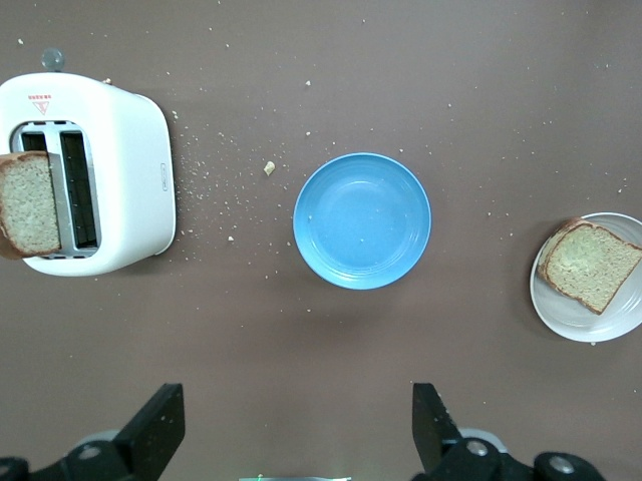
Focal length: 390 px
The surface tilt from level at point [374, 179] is 12 deg.
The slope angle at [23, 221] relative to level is 90 deg.
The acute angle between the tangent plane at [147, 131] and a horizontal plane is 90 deg.
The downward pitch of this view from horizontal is 80 deg.
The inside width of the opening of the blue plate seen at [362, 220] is 185 mm.
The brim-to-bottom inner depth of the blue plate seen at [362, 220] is 17 mm.
